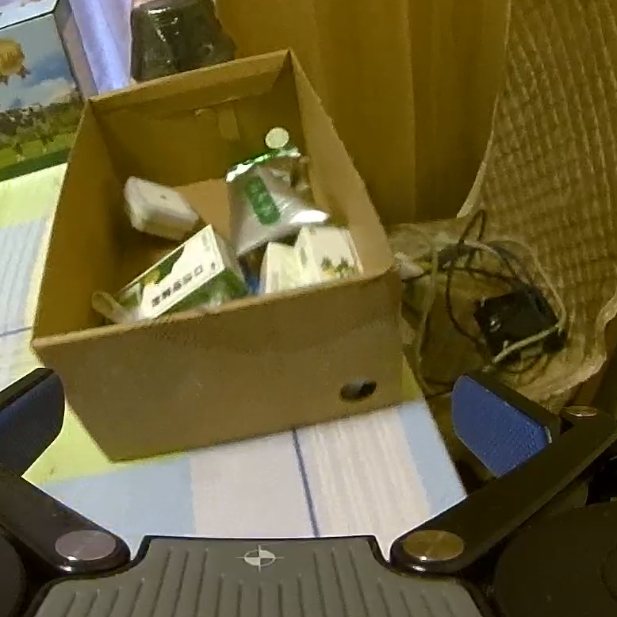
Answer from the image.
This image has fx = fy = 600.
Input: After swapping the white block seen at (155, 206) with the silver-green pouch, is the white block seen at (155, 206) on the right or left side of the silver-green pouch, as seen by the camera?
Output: right
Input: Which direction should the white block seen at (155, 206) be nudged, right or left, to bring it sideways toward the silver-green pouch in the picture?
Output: right
